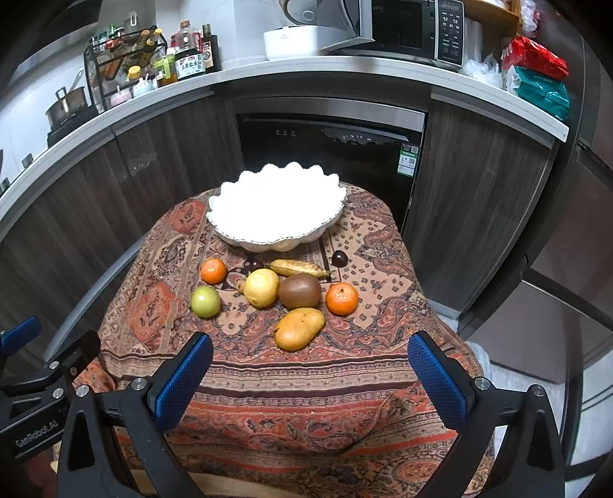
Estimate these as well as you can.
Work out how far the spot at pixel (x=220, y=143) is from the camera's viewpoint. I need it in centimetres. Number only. 70.9
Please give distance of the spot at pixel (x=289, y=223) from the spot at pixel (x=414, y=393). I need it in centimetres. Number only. 39.1
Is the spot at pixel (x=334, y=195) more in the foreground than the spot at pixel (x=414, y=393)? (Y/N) N
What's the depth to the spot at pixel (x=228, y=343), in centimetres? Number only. 31.6
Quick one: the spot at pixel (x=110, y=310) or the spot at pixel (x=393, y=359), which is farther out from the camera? spot at pixel (x=110, y=310)
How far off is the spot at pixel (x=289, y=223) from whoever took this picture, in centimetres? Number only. 48.9
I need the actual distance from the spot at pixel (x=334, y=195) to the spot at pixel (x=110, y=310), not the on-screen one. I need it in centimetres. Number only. 53.4
